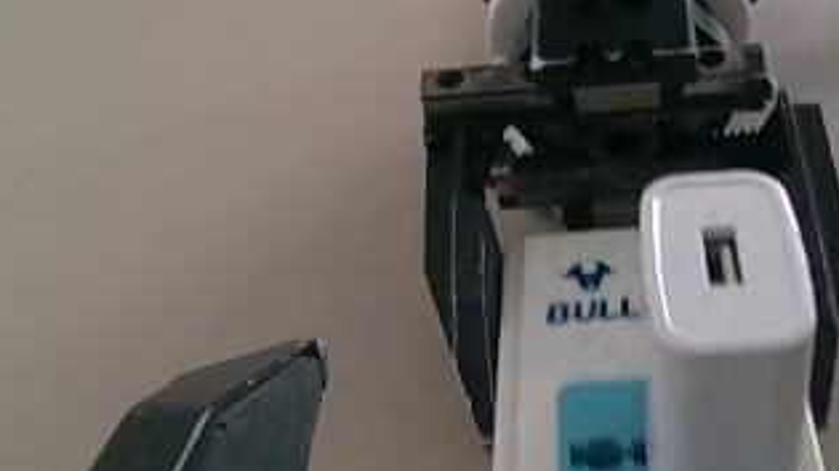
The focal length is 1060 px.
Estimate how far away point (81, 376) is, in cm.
28.5
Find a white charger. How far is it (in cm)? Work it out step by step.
Location: (725, 352)
Edges: (653, 360), (810, 355)
Apparent size = sqrt((810 - 653)^2 + (360 - 355)^2) = 157 px
True size: about 2.0 cm
Depth = focal length * true size / apparent size = 1060 * 2.0 / 157 = 13.5 cm
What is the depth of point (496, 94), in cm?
24.5
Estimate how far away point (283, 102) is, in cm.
37.3
